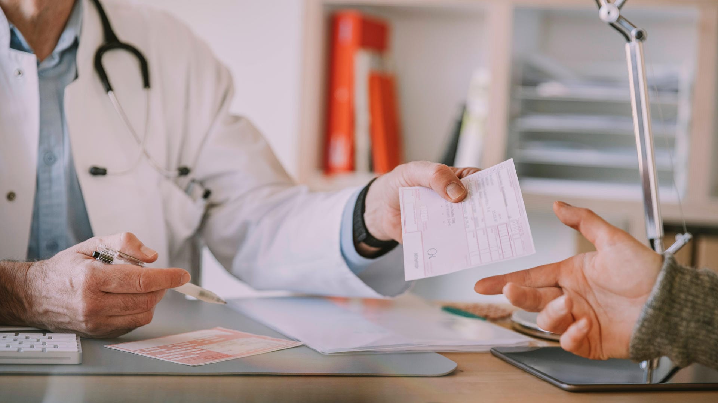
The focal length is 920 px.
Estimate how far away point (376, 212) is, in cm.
100.3
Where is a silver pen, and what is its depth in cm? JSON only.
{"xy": [184, 289], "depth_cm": 86.1}
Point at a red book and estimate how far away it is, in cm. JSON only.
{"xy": [343, 84], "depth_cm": 180.2}
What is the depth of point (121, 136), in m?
1.149
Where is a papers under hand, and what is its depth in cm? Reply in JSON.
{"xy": [375, 324], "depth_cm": 94.7}
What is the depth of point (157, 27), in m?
1.244
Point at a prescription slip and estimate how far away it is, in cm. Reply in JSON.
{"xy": [205, 346], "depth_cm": 83.6}
